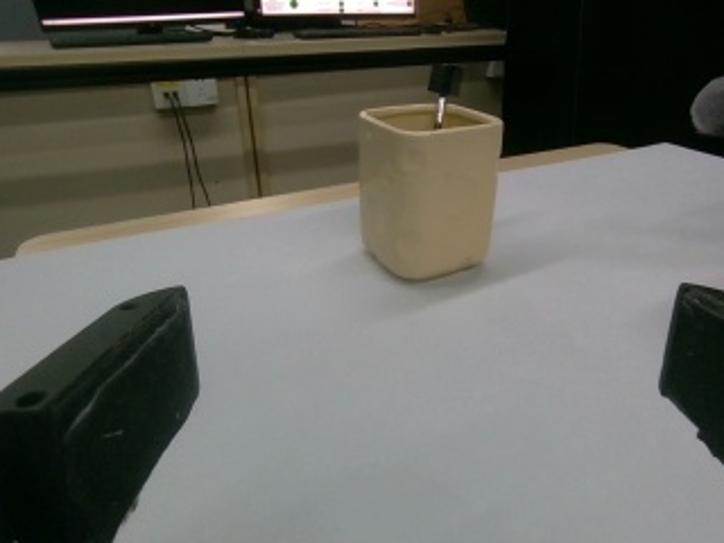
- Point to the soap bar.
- The camera can't see the soap bar from here.
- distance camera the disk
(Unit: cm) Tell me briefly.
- I don't see the disk anywhere in the frame.
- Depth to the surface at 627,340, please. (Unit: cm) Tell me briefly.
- The depth is 29 centimetres.
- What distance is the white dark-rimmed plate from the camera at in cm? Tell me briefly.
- I can't answer that: there isn't a white dark-rimmed plate in the photo.
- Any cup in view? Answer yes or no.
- yes
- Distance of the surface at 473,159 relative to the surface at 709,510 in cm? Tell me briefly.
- That's roughly 22 centimetres.
